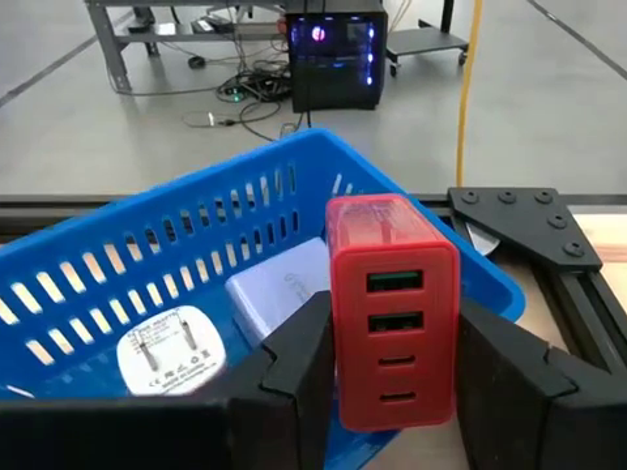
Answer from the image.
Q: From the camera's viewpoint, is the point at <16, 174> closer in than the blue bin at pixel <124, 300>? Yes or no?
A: No.
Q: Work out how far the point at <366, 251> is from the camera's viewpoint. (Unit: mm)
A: 84
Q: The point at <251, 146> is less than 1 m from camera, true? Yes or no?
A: No.
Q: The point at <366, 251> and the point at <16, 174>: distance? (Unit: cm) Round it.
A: 220
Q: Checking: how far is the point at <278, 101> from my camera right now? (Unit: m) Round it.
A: 2.32
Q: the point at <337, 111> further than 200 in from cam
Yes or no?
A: No.
